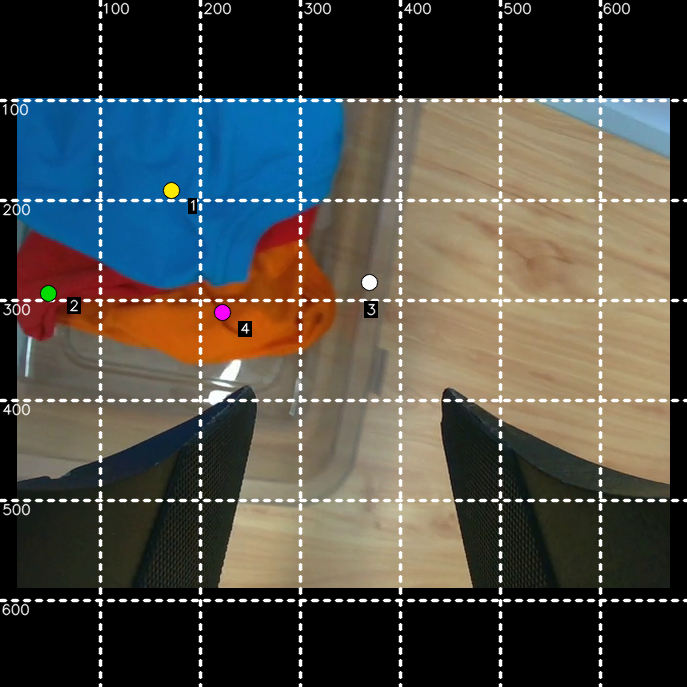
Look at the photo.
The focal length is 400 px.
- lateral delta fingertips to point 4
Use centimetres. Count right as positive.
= -10.0
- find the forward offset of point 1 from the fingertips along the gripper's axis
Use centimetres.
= 16.0
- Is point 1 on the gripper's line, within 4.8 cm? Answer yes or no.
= no
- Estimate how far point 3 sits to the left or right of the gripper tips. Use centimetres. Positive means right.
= 1.4
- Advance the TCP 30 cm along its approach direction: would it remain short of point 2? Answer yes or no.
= no
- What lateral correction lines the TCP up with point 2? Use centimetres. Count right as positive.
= -20.8
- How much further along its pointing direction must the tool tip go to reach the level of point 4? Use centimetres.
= 14.2
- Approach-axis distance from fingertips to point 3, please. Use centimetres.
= 14.2
